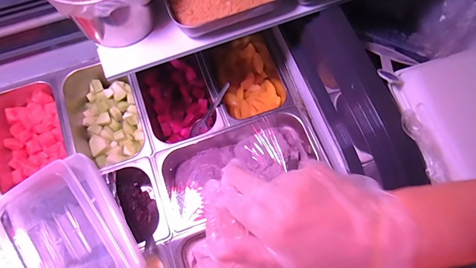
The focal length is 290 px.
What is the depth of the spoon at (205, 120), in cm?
64.3
